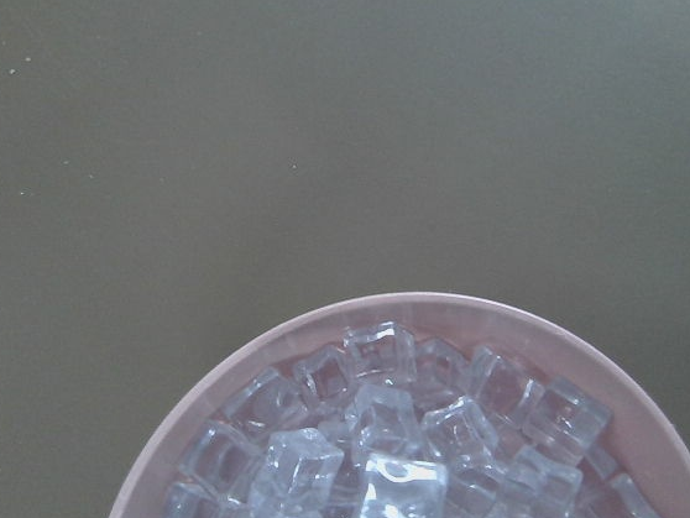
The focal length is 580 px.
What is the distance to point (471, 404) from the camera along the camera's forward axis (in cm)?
20.6

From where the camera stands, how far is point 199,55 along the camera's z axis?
0.295 meters

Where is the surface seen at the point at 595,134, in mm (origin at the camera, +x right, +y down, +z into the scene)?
(131, -66, 298)

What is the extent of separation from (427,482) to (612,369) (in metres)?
0.072

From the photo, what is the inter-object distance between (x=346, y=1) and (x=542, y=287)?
180 mm

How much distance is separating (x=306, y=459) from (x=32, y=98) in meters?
0.224

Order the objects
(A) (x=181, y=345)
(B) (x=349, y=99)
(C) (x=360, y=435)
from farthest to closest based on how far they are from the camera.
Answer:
(B) (x=349, y=99)
(A) (x=181, y=345)
(C) (x=360, y=435)

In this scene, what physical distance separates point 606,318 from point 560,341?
0.109m

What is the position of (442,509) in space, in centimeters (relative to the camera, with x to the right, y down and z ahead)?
(3.1, 8.1, 18.7)

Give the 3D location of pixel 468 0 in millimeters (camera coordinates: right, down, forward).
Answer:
(66, -139, 306)

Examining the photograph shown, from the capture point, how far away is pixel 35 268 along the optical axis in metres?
0.276

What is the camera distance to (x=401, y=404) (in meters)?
0.202

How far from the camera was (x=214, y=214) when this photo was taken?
28.4cm

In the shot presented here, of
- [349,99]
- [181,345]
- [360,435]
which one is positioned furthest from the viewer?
[349,99]

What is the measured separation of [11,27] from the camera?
0.960ft

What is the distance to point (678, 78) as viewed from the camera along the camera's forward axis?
12.00 inches

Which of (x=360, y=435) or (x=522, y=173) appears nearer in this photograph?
(x=360, y=435)

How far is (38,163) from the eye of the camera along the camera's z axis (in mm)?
283

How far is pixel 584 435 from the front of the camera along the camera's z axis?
0.205 m

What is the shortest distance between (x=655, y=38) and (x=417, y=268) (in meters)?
0.185

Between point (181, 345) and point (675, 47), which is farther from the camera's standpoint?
point (675, 47)

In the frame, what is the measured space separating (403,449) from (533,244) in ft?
0.453

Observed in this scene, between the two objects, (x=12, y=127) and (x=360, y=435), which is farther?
(x=12, y=127)
